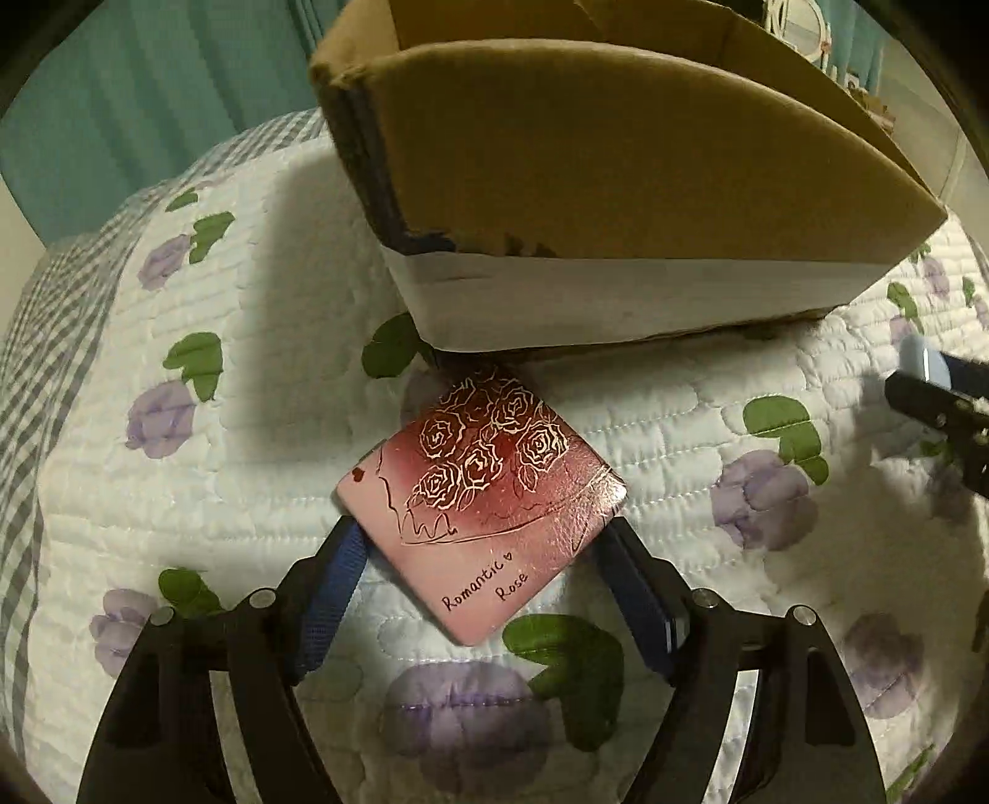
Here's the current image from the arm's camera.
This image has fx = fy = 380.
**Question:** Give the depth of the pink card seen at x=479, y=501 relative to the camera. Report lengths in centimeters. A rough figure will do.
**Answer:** Depth: 11 centimeters.

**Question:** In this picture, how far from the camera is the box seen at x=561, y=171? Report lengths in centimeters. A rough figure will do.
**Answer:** The depth is 5 centimeters.

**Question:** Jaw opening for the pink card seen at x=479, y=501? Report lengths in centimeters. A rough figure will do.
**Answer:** I'd put it at 7 centimeters.

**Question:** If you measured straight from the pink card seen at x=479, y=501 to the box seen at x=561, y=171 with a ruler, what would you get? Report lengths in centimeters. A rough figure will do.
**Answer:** 9 centimeters

